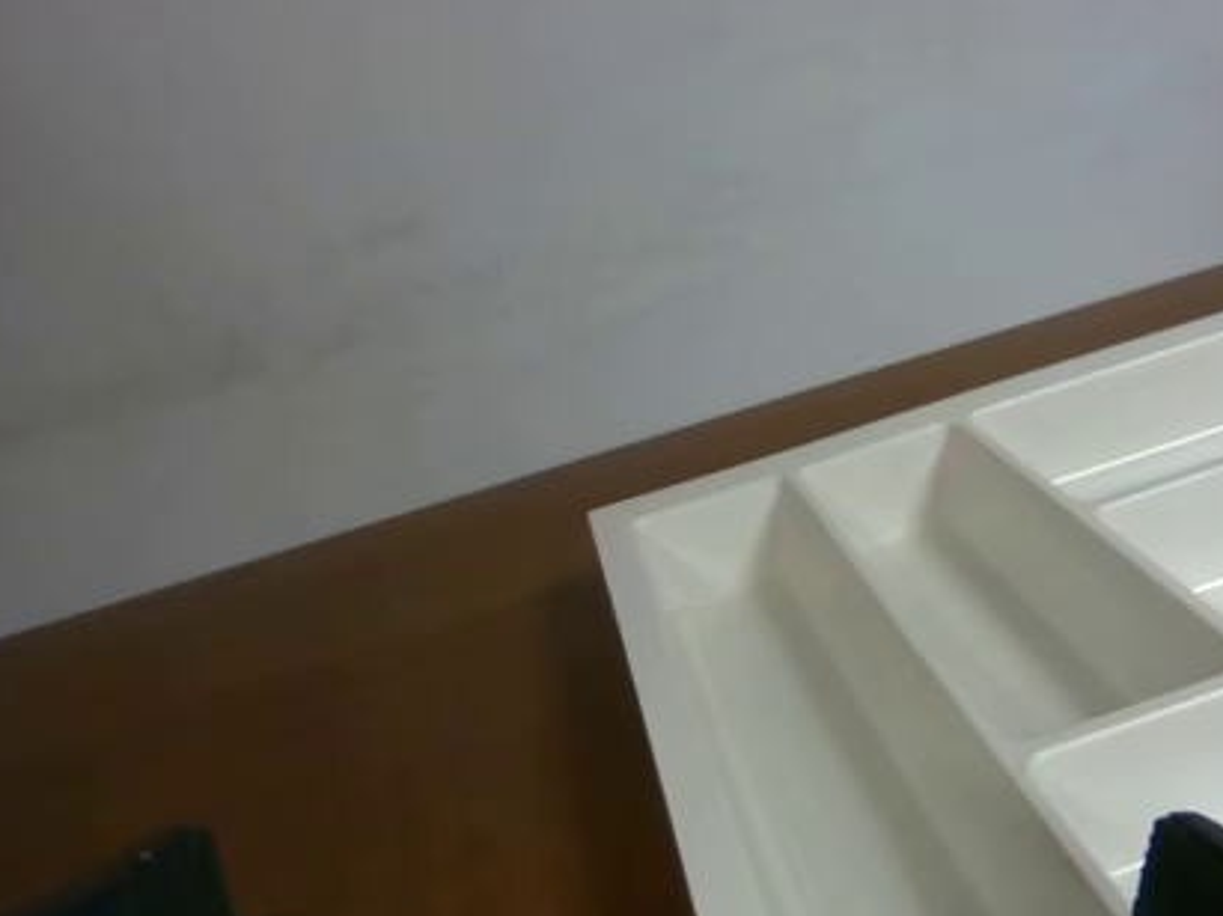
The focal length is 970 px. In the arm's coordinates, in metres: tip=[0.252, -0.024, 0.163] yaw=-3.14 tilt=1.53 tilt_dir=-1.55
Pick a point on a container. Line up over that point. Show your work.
Container: pixel (1164, 590)
Going straight down, the gripper lands: below the image
Error right in the image ≈ 0.127 m
Error up in the image ≈ 0.196 m
Image right, in the arm's axes = (cos(yaw), sin(yaw)) = (cos(-3.14), sin(-3.14)) = (-1.000, -0.002)
Image up, in the arm's axes = (-sin(yaw), cos(yaw)) = (0.002, -1.000)
Move = error right × image right + error up × image up = 0.127 × (-1.000, -0.002) + 0.196 × (0.002, -1.000) = (-0.127, -0.196) m
Goal = tip + move = (0.252, -0.024) + (-0.127, -0.196) = (0.125, -0.220) m
Distance to move = √((-0.127)² + (-0.196)²) = 0.234 m
Already lined up (within 0.02 m)? 0.234 ≥ 0.02, so no
